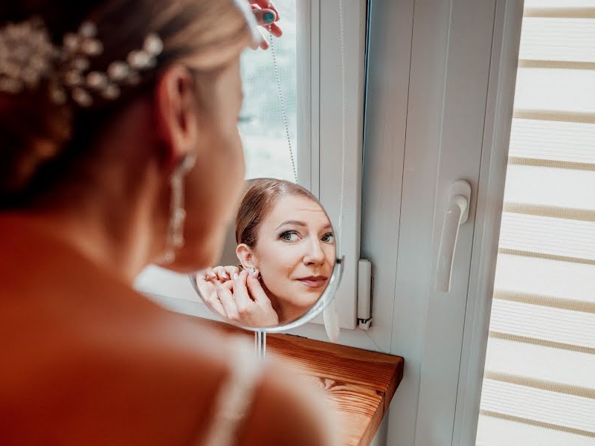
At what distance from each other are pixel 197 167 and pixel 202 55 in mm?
73

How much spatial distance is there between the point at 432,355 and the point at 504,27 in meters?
0.52

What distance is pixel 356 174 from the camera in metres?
0.85

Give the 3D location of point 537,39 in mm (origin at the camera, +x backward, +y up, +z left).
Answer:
(-732, 241, -315)

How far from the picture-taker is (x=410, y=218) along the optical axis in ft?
2.89

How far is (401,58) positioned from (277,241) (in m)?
0.39

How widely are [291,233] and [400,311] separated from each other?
1.42ft

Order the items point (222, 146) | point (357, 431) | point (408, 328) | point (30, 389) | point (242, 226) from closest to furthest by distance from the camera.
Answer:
point (30, 389) → point (222, 146) → point (242, 226) → point (357, 431) → point (408, 328)

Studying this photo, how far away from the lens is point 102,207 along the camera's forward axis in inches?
13.8

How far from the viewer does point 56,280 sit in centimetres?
33

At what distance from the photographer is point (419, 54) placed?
2.63 ft

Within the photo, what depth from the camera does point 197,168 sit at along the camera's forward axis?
1.24 ft

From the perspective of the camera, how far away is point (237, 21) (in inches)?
15.4

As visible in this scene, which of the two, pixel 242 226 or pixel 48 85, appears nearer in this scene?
pixel 48 85

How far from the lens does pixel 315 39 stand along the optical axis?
2.58 feet

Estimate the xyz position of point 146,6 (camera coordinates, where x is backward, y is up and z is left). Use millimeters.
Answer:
(-341, 132, 92)

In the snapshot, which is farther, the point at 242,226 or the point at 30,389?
the point at 242,226

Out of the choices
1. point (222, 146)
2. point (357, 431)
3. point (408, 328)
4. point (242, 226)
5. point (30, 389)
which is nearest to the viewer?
point (30, 389)

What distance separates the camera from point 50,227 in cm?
34

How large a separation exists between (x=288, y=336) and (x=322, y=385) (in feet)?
0.55

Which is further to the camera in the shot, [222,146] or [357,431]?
[357,431]

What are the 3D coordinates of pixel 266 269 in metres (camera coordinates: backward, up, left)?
(-0.58, -0.05, 0.03)

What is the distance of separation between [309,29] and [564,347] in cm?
61
